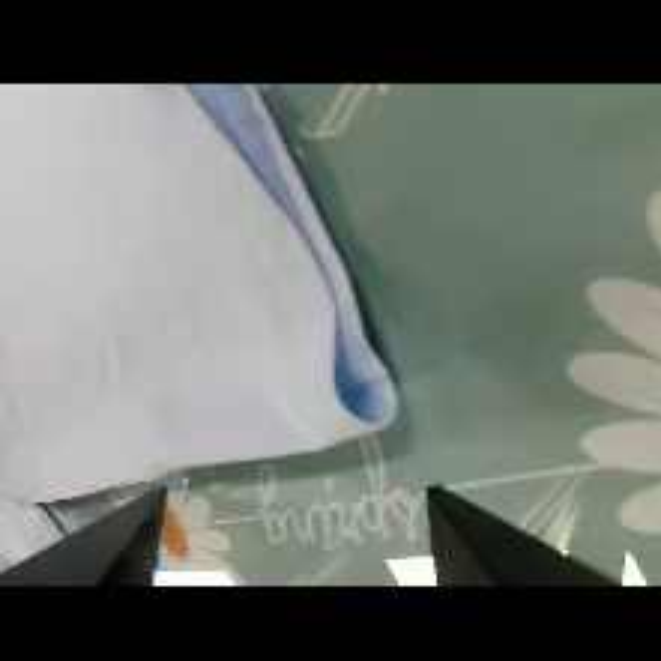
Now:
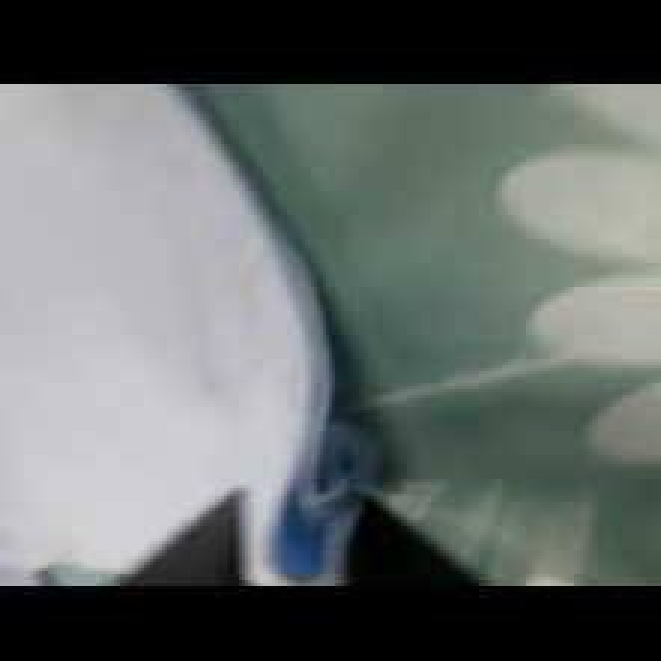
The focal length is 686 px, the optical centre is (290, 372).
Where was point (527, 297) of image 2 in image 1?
[600, 417]
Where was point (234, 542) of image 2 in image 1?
on the gripper
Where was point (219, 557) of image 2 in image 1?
on the gripper
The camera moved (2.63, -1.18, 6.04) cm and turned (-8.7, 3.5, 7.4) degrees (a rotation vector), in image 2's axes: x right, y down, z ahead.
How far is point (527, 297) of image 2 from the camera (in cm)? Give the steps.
Match in image 1: (600, 417)
Lens distortion: small
With the camera's turn undone = (600, 417) rotated by (8.7, -3.5, -7.4) degrees = (549, 276)
Parallax in x = 549 - 527 = 22 px
Pixels from centre = 549 - 290 = 259 px
Depth = (focal length × move right - pixels from centre × move ahead) / parallax = (686 × 2.63 - 259 × 6.04) / 22 = (1804.18 - 1564.36) / 22 = 239.82 / 22 = 10.9 cm
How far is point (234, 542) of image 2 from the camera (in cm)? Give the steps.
Match in image 1: it moves with the camera, so can't triangulate
Estimated depth ≈ 16.0 cm
